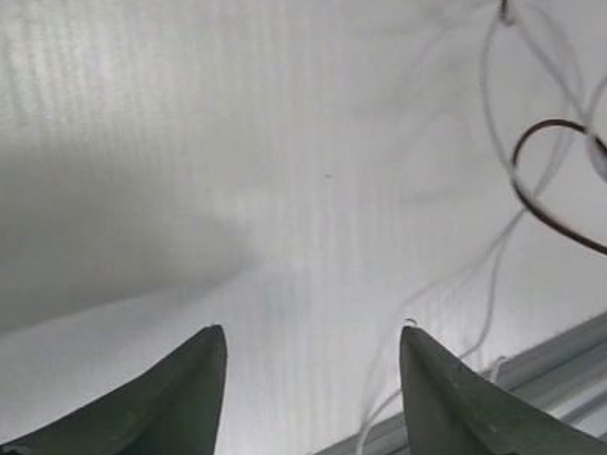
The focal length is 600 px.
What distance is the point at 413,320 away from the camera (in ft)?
0.702

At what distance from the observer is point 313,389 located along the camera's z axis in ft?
0.643

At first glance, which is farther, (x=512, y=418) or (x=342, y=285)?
(x=342, y=285)

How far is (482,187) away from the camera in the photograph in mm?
217

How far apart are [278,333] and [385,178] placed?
5.9 cm

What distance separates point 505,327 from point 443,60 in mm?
116

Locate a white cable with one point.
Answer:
[359, 454]

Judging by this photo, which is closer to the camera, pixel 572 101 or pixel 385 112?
pixel 385 112

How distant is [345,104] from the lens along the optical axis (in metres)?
0.176

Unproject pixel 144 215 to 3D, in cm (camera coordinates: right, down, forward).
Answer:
(-4.1, -0.3, 15.1)

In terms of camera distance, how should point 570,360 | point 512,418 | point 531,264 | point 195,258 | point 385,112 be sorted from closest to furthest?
point 512,418
point 195,258
point 385,112
point 531,264
point 570,360

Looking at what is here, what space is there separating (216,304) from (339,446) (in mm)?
80

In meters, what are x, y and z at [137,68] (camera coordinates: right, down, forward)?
(-0.040, -0.037, 0.142)

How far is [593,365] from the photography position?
0.998ft

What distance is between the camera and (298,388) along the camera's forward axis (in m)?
0.192

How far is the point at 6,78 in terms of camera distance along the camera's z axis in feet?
0.422

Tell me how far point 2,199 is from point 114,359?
5.0cm

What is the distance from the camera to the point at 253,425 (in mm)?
186
